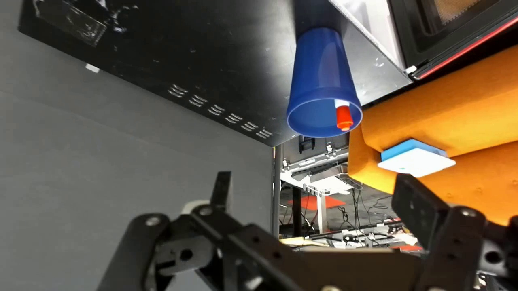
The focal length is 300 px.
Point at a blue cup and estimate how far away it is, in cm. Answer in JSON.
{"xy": [319, 70], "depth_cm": 33.4}
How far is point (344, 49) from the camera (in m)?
0.38
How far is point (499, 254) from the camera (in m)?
0.11
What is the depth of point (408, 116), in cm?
178.4
